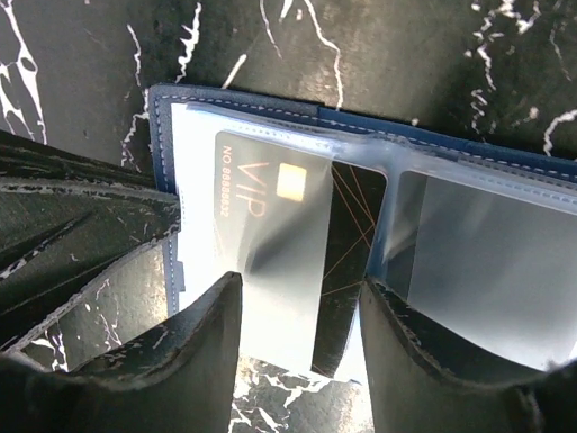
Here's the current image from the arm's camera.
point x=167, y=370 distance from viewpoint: 3 in.
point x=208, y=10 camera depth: 5 in.
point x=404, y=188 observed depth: 5 in.
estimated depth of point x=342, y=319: 6 in.
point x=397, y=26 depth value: 5 in.
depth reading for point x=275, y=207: 6 in.
